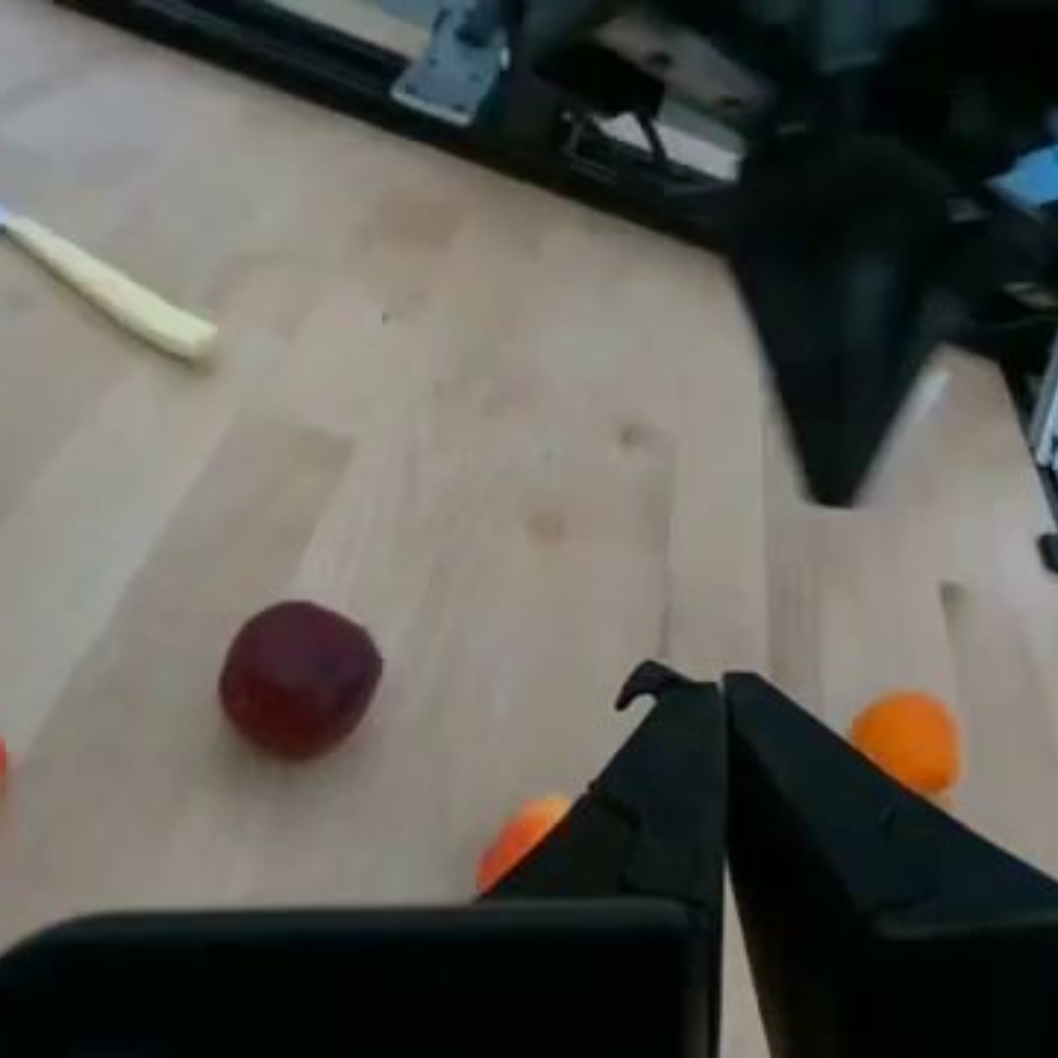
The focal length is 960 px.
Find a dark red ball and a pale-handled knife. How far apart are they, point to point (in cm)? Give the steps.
Dark red ball: at (301, 674), depth ≈ 26.9 cm
Pale-handled knife: at (183, 336), depth ≈ 38.5 cm
Gap in the image plane ≈ 14.9 cm
Depth gap = 38.5 − 26.9 = 11.6 cm
Distance = √(gap in the image plane² + depth gap²) = √(14.9² + 11.6²) = 18.9 cm
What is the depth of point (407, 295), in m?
0.478
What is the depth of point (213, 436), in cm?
37.1
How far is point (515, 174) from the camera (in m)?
0.597
